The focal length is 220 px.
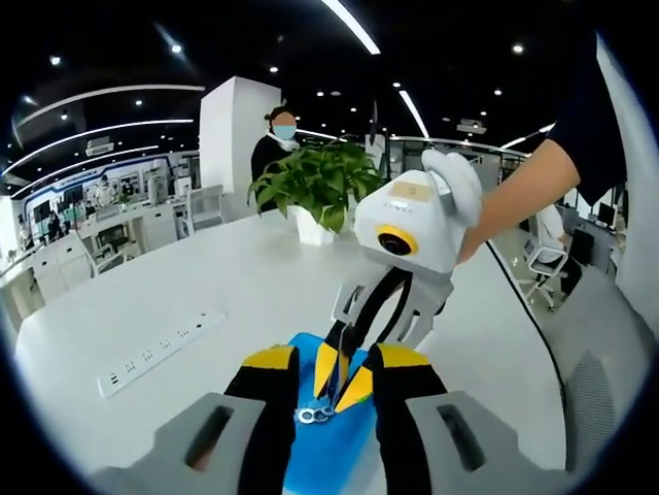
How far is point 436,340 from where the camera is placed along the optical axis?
286mm

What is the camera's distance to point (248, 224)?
0.963 meters

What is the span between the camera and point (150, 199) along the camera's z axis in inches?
86.07

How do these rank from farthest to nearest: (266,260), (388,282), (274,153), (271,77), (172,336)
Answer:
(271,77) > (274,153) > (266,260) > (172,336) > (388,282)

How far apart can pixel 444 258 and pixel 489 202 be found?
12.0 cm

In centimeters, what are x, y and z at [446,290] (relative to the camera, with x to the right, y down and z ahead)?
(8.2, 3.0, 14.2)

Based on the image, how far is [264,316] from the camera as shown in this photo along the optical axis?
0.354 meters

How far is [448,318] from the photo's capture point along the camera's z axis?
13.13 inches

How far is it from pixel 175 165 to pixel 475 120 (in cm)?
753.8

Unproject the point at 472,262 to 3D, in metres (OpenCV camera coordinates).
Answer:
(0.402, 0.041, 0.541)

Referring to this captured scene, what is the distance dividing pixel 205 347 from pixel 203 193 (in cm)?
226.2

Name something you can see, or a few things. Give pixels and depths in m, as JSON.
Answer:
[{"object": "tweezers", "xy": [335, 384], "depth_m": 0.144}]

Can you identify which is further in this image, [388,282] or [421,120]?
[421,120]

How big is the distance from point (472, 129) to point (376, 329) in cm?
591.0

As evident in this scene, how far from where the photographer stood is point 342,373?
14.4 cm

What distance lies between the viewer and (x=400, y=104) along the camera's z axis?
3820 mm

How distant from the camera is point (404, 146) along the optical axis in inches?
197.33

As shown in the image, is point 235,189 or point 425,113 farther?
point 425,113
